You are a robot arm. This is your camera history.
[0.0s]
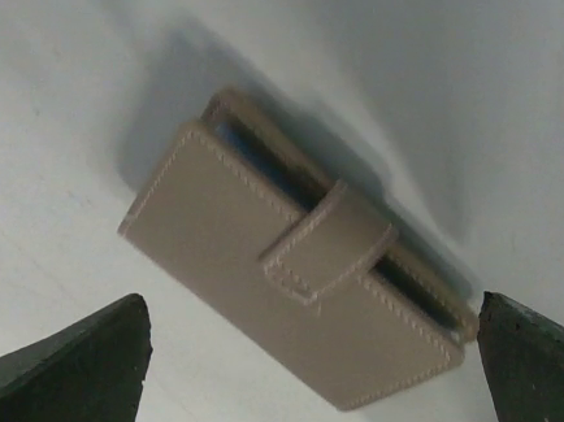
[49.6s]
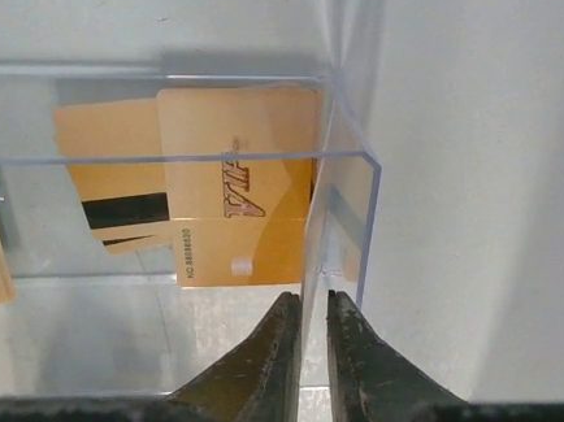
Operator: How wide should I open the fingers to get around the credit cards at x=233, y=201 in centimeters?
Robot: 8.7 centimeters
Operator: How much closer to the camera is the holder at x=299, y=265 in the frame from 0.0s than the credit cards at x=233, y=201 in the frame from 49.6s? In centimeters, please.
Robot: 5.5 centimeters
